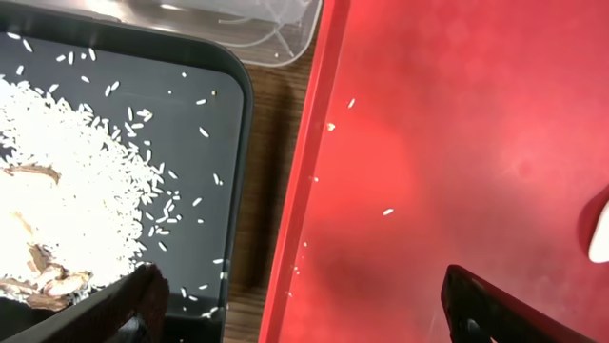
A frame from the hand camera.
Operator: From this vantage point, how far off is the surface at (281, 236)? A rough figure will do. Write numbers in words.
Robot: seven inches
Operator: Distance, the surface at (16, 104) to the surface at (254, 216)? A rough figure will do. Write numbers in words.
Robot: six inches
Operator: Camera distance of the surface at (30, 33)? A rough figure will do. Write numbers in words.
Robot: six inches
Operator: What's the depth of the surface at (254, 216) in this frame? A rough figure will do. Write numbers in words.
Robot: eight inches
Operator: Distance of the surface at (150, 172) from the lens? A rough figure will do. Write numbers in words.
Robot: seven inches
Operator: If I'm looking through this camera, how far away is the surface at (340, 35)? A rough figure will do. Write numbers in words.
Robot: seven inches
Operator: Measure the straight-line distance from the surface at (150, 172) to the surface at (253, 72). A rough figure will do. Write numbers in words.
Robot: three inches
